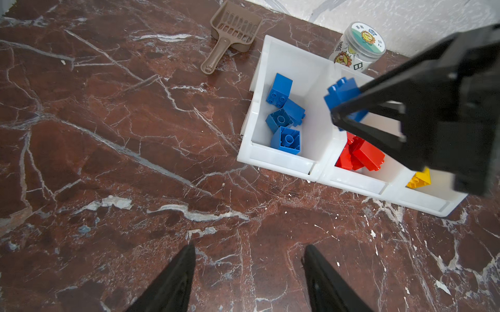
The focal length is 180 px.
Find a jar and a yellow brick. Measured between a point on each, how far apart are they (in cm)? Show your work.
Jar: pixel (357, 45), depth ≈ 32.4 cm
Yellow brick: pixel (419, 179), depth ≈ 30.9 cm
Gap in the image plane ≈ 25.1 cm
Depth gap = 32.4 - 30.9 = 1.5 cm
Total distance = √(gap in the image plane² + depth gap²) = √(25.1² + 1.5²) = 25.1 cm
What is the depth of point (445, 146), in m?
0.107
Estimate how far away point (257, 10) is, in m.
0.427
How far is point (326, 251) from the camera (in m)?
0.251
